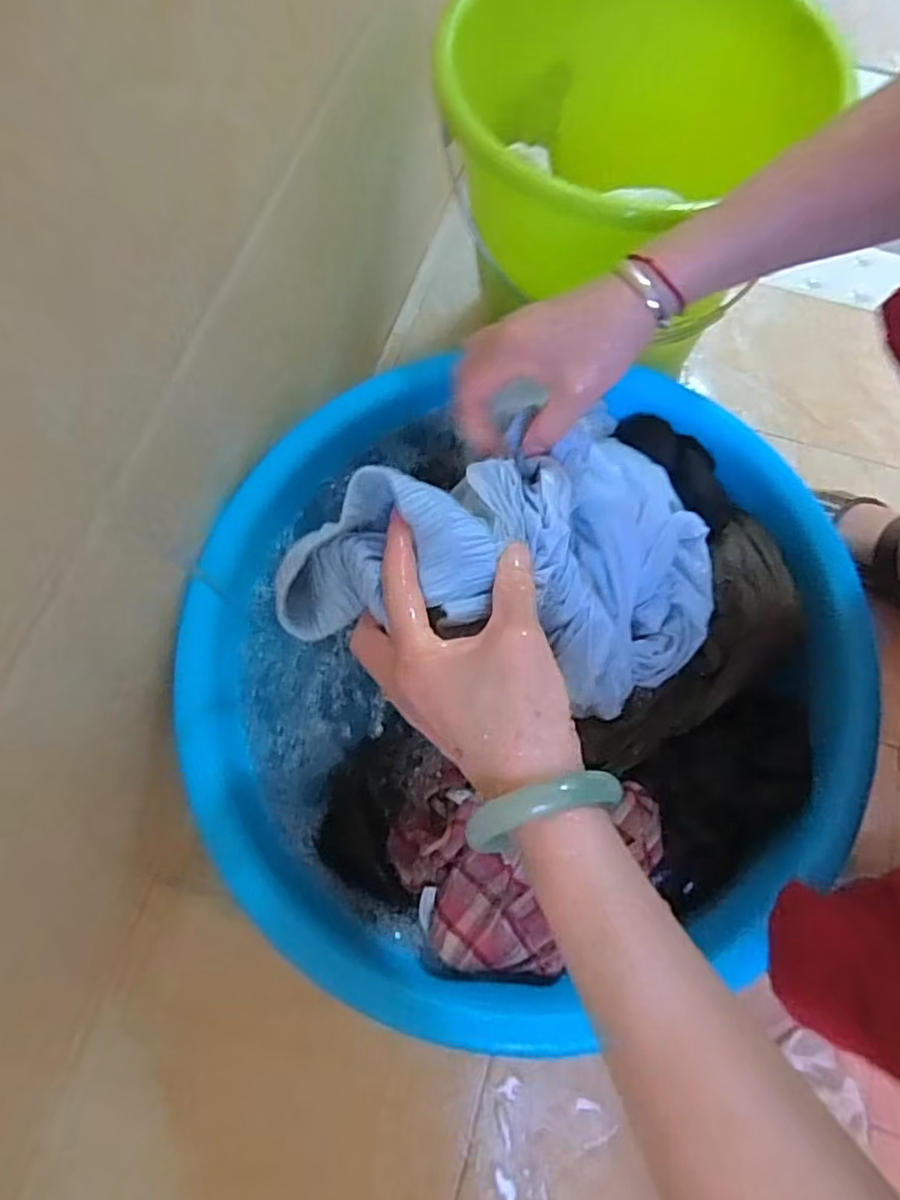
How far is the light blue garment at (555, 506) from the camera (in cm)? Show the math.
Opposite edges: (276, 570), (712, 570)
Real span ≈ 27.6 cm
Span in pixels = 712 − 276 = 436 px
Focal length ≈ 660 px
Depth = focal length × real span / span in pixels = 660 × 27.6 / 436 = 41.8 cm
